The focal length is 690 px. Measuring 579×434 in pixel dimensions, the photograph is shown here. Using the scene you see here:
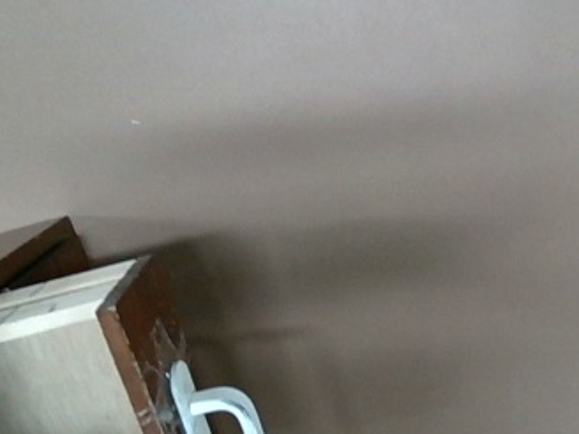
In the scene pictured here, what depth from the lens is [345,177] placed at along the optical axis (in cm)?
49.2

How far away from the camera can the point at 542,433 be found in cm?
54.0

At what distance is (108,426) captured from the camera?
1.343 feet

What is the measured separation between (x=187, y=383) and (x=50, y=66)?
0.246 metres

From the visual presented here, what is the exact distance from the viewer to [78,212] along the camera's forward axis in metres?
0.516

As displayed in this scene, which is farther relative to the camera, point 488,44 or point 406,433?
point 406,433

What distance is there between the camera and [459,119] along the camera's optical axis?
0.473 meters

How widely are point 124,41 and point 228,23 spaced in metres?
0.072

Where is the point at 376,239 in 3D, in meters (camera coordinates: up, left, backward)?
(-0.016, -0.065, -0.504)

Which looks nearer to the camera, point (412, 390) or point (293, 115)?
point (293, 115)

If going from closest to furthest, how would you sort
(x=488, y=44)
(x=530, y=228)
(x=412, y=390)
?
(x=488, y=44) → (x=530, y=228) → (x=412, y=390)

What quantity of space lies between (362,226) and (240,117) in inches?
4.63

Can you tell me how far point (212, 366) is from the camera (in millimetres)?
545

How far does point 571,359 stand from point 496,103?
21.3 cm

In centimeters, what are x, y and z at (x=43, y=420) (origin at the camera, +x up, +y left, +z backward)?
(-11.9, 14.3, -41.2)

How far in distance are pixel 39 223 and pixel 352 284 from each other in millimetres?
235

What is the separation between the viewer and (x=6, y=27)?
1.582 ft

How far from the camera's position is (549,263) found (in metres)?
0.498

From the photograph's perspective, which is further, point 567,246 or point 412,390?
point 412,390

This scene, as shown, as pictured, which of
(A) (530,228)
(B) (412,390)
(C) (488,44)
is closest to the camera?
(C) (488,44)

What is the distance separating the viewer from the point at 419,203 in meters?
0.493

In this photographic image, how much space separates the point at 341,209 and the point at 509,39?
16.6 cm

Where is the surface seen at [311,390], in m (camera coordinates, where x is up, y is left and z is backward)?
(-0.139, -0.019, -0.544)
